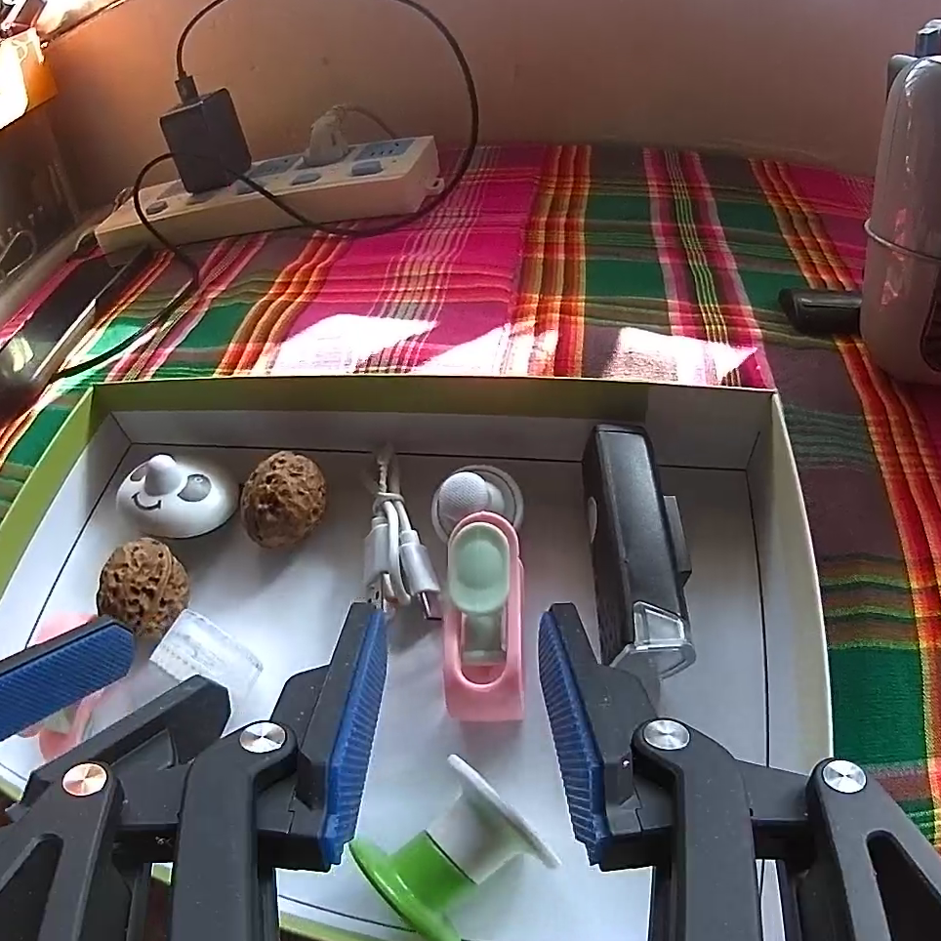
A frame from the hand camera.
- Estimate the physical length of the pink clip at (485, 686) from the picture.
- about 5.1 centimeters
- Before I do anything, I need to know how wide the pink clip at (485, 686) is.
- about 1.8 centimeters
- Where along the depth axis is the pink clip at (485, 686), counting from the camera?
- about 12.9 centimeters
